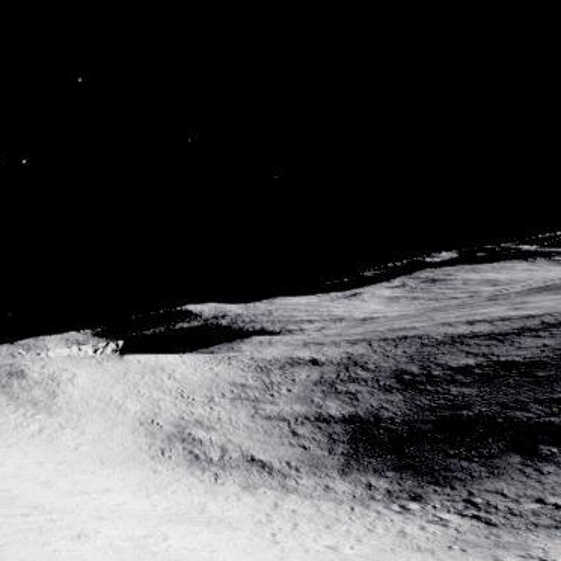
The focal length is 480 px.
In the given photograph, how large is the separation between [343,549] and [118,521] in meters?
12.5

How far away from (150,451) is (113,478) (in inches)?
410

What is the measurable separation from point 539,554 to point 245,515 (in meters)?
17.6

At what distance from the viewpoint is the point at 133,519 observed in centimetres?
2344

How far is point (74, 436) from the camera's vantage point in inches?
1905

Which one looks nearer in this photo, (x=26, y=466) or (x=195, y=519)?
(x=195, y=519)

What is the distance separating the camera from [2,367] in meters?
67.9

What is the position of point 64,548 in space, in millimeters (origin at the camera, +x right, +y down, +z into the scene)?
(-7537, 9377, 15439)

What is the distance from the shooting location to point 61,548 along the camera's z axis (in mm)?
15357

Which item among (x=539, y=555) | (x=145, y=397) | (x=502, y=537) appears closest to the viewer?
(x=539, y=555)

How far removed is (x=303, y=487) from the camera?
42906mm

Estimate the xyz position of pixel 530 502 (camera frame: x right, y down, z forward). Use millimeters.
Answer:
(16149, 14886, 32448)

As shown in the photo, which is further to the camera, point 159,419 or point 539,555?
point 159,419

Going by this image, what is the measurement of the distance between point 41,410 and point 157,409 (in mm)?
14410

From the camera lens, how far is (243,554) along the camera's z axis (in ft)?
69.5

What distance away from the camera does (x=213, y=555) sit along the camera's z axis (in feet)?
63.9

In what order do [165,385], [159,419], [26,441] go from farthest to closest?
[165,385] → [159,419] → [26,441]

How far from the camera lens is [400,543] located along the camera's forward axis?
28.0m

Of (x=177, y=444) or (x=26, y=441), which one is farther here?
(x=177, y=444)

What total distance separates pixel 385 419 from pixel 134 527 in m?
40.0

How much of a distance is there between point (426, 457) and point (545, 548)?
68.1ft

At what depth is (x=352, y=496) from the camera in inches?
1571

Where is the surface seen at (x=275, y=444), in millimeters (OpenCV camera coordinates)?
(-854, 18717, 52956)
